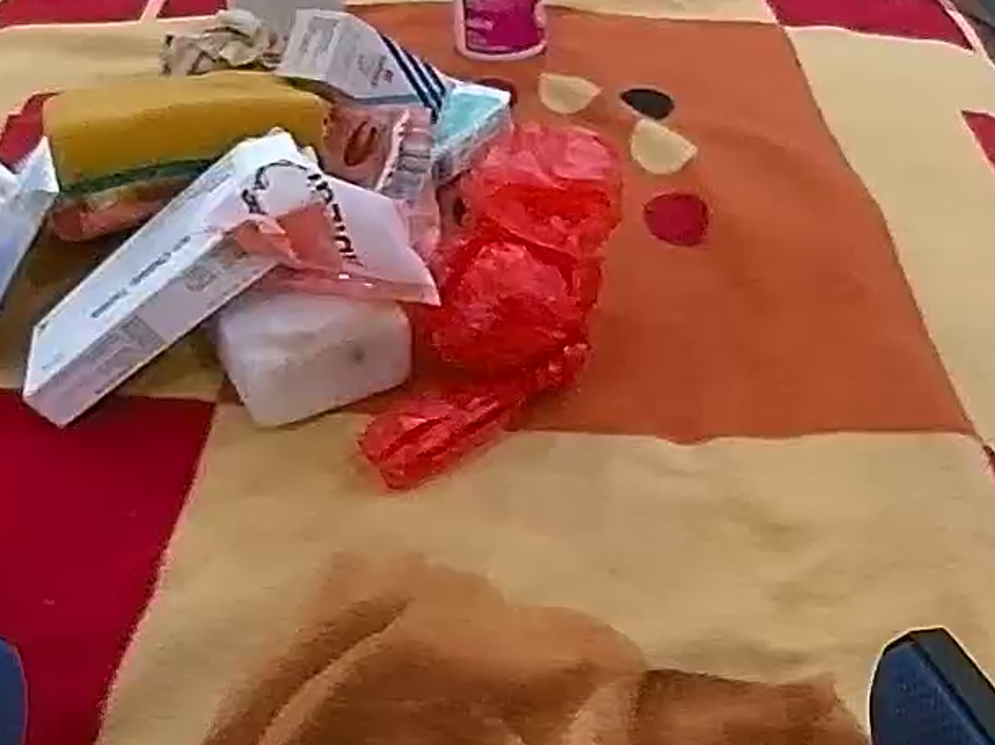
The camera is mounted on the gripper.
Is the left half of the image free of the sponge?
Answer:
No
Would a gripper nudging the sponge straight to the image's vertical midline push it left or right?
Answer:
Right
